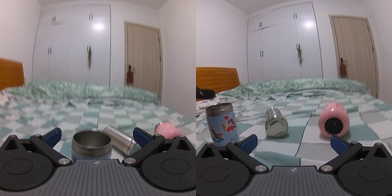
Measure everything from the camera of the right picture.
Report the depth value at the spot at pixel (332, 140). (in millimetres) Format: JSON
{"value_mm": 119}
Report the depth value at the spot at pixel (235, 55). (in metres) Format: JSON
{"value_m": 2.094}
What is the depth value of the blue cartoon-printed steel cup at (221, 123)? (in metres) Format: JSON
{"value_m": 0.215}
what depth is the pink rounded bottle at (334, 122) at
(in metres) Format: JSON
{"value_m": 0.246}
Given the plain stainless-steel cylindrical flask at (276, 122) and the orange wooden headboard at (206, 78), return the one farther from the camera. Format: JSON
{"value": "orange wooden headboard"}
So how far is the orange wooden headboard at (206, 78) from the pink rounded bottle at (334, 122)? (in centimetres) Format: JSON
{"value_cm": 185.7}
